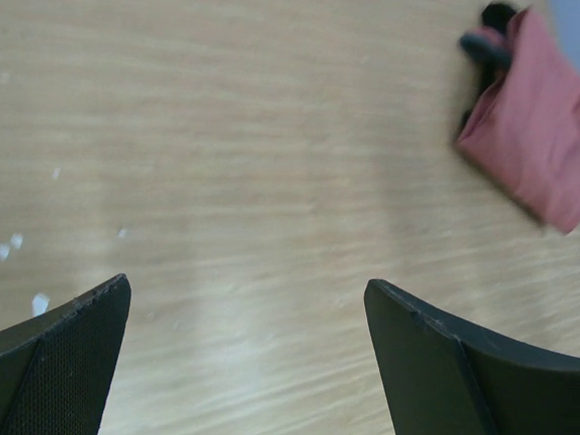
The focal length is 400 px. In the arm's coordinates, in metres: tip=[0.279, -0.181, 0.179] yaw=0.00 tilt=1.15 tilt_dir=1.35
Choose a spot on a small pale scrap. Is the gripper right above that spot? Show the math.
Small pale scrap: pixel (41, 300)
Going straight down, the gripper lands at: (156, 305)
Error right in the image ≈ -0.074 m
Error up in the image ≈ 0.001 m
Image right, in the arm's axes = (cos(yaw), sin(yaw)) = (cos(0.00), sin(0.00)) = (1.000, 0.000)
Image up, in the arm's axes = (-sin(yaw), cos(yaw)) = (0.000, 1.000)
Move = error right · image right + error up · image up = -0.074 · (1.000, 0.000) + 0.001 · (0.000, 1.000) = (-0.074, 0.001) m
Goal = tip + move = (0.279, -0.181) + (-0.074, 0.001) = (0.205, -0.180) m
Distance to move = √((-0.074)² + 0.001²) = 0.074 m
Lined up (within 0.02 m)? 0.074 ≥ 0.02, so no
